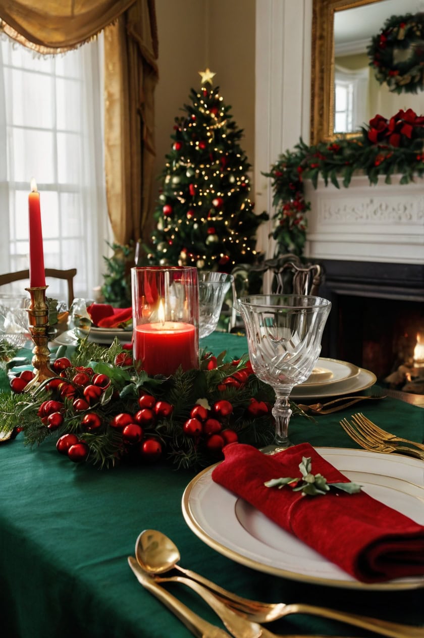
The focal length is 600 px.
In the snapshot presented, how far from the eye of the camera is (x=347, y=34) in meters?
3.49

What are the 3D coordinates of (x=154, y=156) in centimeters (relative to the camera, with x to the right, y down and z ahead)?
(-41, -116, 427)

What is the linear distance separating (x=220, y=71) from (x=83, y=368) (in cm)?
428

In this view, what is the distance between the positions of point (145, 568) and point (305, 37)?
3.73 meters

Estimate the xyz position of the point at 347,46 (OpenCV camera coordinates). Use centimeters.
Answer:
(79, -159, 349)

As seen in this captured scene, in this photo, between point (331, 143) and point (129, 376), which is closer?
point (129, 376)

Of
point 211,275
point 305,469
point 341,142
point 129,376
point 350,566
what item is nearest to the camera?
point 350,566

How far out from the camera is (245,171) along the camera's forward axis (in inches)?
155

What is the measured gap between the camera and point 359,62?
3451mm

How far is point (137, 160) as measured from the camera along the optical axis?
416 cm

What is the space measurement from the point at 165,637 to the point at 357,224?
3246 millimetres

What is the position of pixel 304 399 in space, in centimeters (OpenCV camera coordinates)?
(16, 14, 102)

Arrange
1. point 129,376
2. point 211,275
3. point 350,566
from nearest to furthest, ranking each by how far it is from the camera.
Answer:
1. point 350,566
2. point 129,376
3. point 211,275

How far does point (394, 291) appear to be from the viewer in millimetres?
3373

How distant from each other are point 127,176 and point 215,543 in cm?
383

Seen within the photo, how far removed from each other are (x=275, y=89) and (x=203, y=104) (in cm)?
47

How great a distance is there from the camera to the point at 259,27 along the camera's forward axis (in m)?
3.89

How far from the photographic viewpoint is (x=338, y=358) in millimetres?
3596

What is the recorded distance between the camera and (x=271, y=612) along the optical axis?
452 mm

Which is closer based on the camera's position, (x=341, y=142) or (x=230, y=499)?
(x=230, y=499)

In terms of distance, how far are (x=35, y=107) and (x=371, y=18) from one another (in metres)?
2.07

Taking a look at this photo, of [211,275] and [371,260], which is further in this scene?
[371,260]

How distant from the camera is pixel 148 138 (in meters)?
4.21
